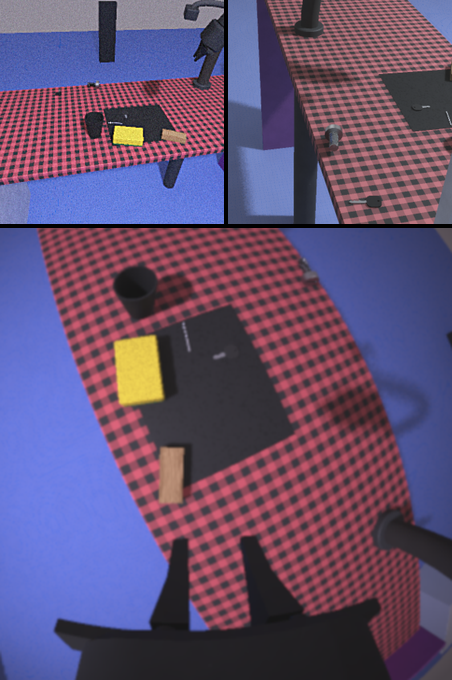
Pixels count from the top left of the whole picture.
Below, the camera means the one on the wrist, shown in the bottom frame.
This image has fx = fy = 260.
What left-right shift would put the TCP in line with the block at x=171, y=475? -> My estimate is 3.6 cm left.
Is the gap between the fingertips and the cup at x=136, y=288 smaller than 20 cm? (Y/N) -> N
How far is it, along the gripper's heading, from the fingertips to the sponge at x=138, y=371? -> The sponge at x=138, y=371: 29.9 cm.
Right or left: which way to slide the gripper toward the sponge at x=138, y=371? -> Looks like left.
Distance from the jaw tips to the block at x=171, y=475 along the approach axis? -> The block at x=171, y=475: 24.2 cm.
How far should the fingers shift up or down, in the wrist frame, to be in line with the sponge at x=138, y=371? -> 1.8 cm up in the tool frame.
